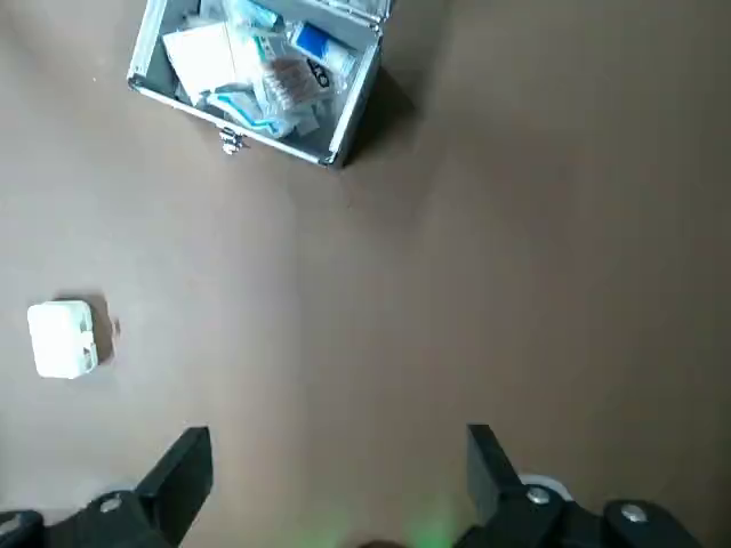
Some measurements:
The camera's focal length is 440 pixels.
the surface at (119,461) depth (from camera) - 70.3cm
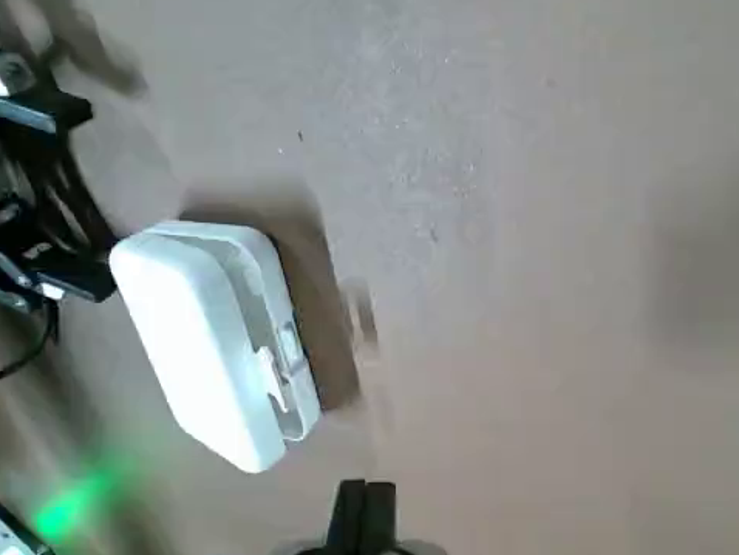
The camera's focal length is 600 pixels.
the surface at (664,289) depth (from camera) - 17.5cm
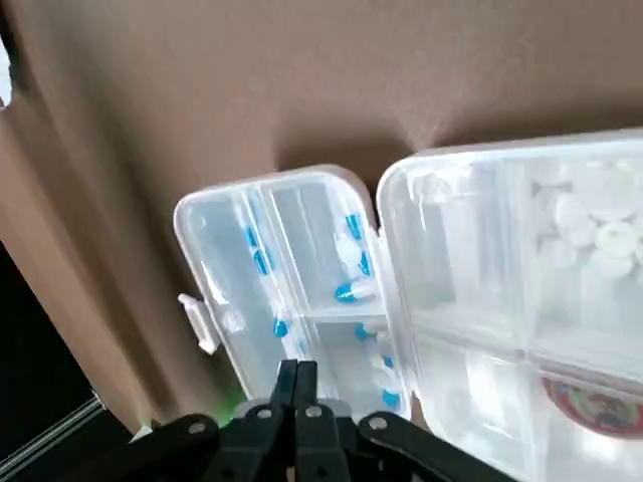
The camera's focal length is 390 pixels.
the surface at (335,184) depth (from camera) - 13.1cm
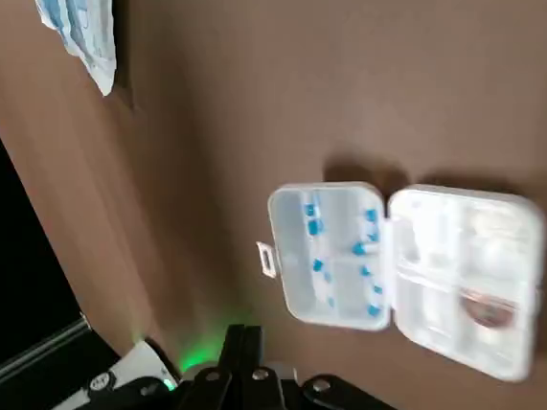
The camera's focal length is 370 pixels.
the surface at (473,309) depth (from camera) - 21.1cm
